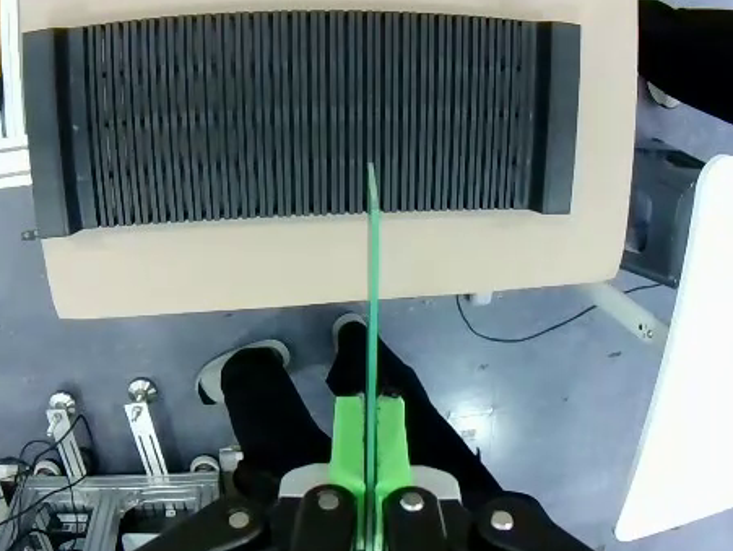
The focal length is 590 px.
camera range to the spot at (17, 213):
1297 mm
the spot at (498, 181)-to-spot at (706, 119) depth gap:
1012 mm
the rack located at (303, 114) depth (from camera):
478 mm
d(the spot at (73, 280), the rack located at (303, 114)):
267 mm
